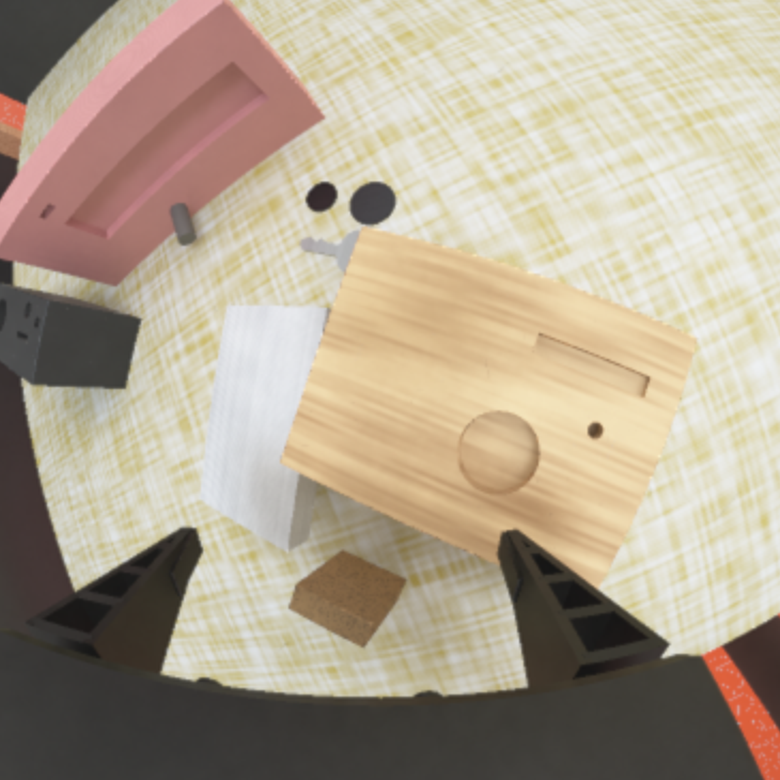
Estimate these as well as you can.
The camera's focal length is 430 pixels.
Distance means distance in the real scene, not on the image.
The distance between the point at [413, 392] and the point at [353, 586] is 3.6 inches.
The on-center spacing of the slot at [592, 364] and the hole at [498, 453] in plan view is 1.7 inches.
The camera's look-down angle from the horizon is 73 deg.
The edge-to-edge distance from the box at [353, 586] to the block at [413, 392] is 1.7 inches.
